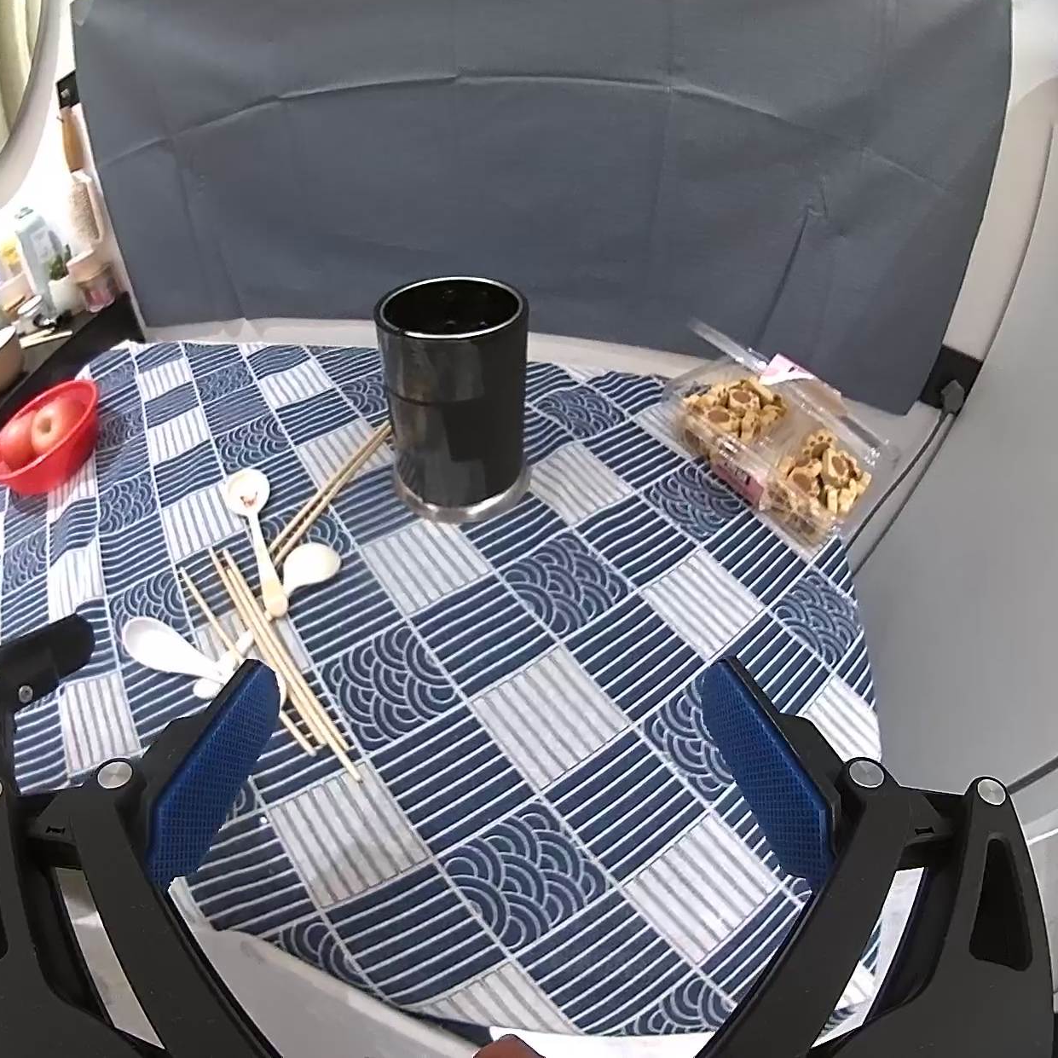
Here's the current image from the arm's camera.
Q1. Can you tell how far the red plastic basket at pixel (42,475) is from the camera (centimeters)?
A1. 42.0 cm.

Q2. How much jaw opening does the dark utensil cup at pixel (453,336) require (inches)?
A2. 3.7 in.

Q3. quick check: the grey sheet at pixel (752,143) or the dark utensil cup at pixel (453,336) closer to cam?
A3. The dark utensil cup.

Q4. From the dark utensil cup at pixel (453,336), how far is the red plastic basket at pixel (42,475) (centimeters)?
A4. 47.9 cm.

